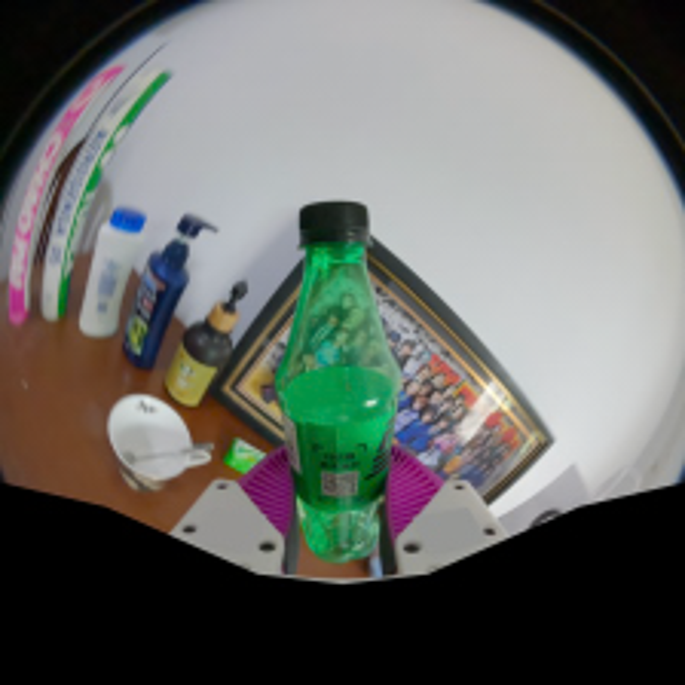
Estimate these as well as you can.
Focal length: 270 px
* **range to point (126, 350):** 12.2 in
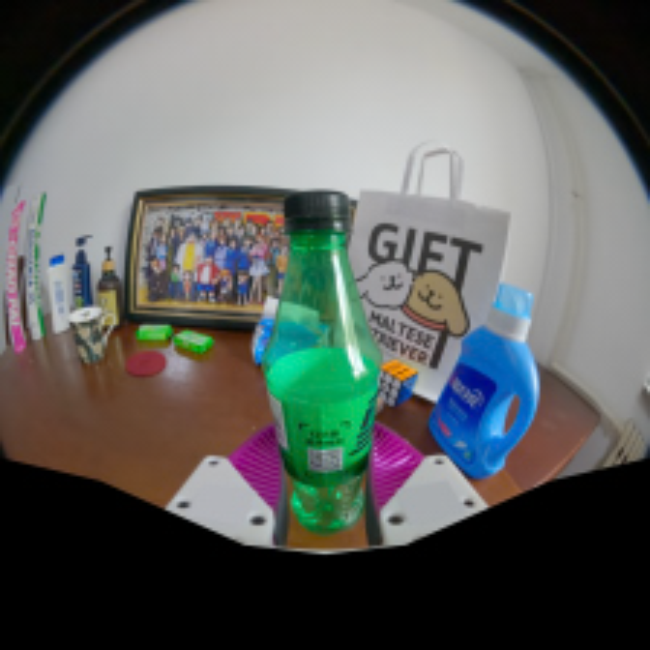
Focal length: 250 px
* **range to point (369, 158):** 23.5 in
